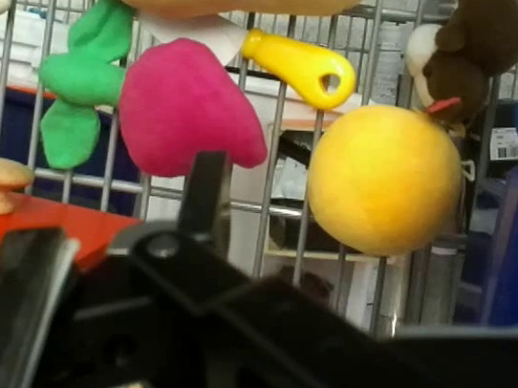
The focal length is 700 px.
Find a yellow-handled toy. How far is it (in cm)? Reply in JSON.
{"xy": [302, 67], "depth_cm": 32.7}
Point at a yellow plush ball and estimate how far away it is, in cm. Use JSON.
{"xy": [386, 181], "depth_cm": 28.6}
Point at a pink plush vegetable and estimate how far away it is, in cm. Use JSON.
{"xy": [187, 107], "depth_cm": 30.5}
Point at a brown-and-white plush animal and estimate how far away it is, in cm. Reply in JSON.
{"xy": [474, 40], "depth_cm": 29.8}
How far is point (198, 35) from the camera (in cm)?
33.4
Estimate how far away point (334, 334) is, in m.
0.089
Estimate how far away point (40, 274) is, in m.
0.107
